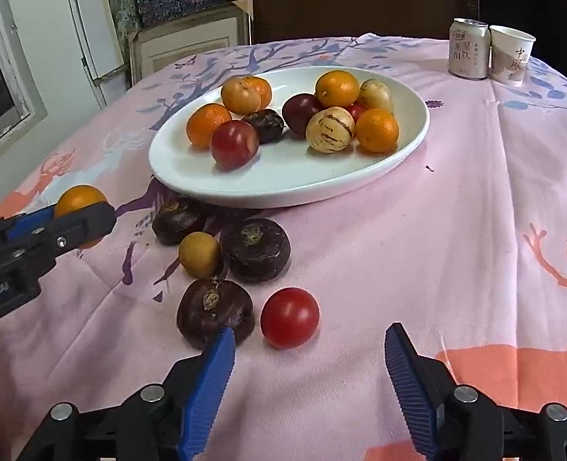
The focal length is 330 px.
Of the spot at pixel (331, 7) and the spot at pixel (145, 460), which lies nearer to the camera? the spot at pixel (145, 460)
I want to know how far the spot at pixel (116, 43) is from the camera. about 127.9 cm
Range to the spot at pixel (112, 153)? about 37.1 cm
